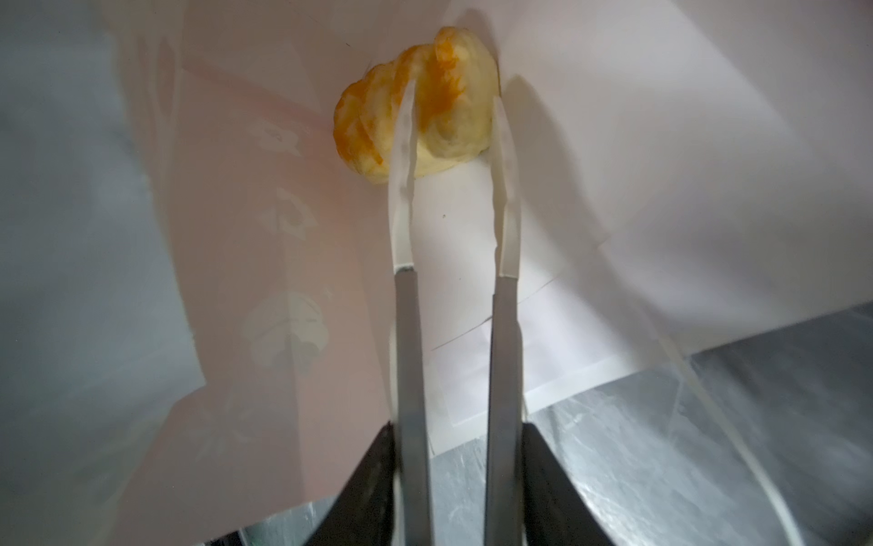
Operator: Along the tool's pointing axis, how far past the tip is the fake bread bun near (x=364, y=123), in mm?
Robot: Around 120 millimetres to go.
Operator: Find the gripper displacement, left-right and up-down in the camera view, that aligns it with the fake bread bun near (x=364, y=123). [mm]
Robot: Move 48 millimetres to the left and 76 millimetres up.
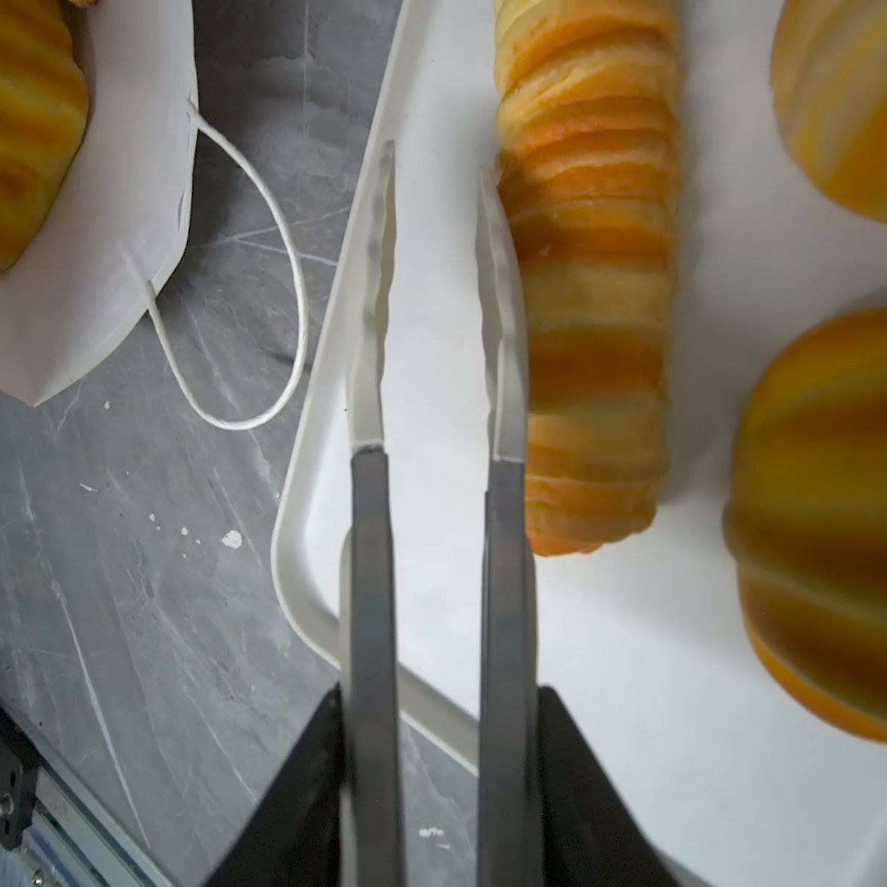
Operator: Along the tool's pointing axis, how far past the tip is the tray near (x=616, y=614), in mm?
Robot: Around 56 millimetres to go.
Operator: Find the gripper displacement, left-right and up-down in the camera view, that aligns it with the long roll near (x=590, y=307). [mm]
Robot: Move 40 millimetres to the right and 56 millimetres up.
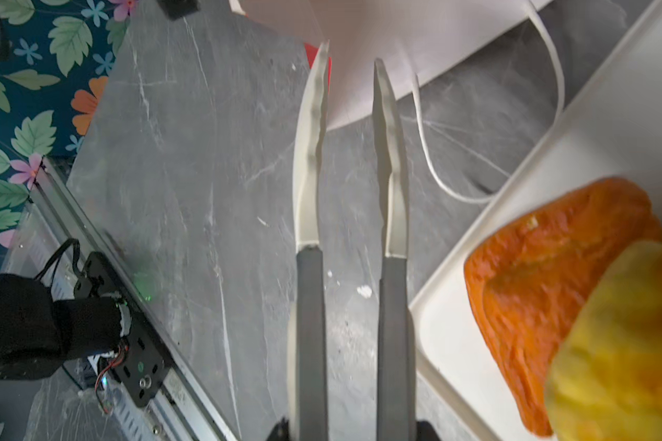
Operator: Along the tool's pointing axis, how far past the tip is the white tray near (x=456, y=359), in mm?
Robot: Around 127 millimetres to go.
